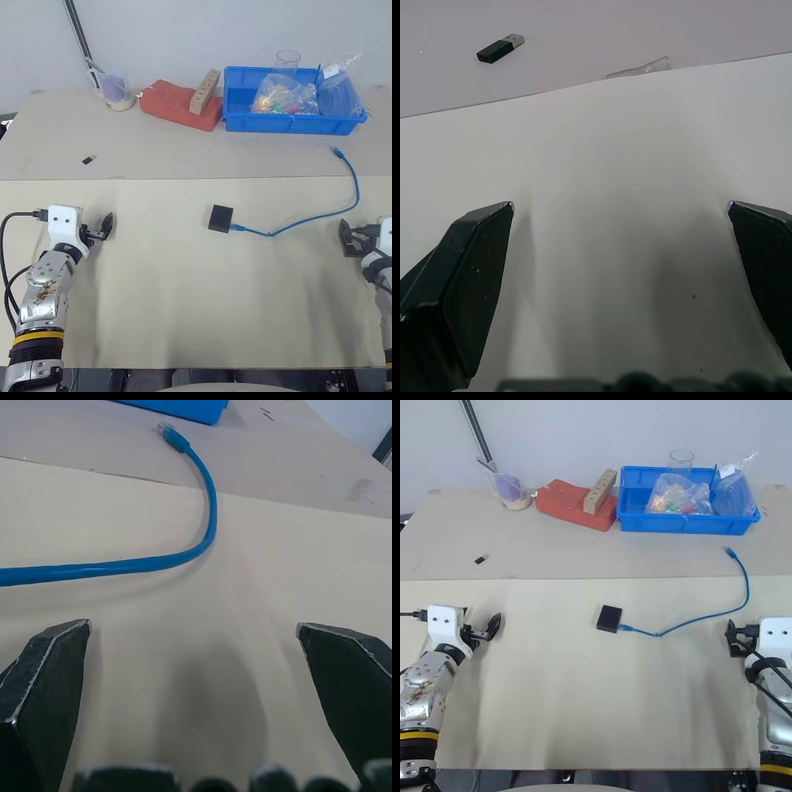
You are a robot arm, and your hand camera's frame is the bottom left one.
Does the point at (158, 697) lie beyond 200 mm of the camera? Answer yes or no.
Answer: No.
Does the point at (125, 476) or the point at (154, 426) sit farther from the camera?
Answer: Of the point at (125, 476) and the point at (154, 426), the more remote from the camera is the point at (154, 426).
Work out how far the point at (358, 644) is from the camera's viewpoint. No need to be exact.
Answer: From the lens, the point at (358, 644) is about 76 mm away.
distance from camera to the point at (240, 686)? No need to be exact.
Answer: The point at (240, 686) is at a depth of 107 mm.
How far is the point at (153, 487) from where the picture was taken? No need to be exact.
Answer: From where the picture was taken, the point at (153, 487) is about 178 mm away.
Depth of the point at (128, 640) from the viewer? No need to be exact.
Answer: From the viewpoint of this photo, the point at (128, 640) is 107 mm away.
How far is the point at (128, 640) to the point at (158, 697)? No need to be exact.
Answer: As the crow flies, the point at (128, 640) to the point at (158, 697) is 22 mm.
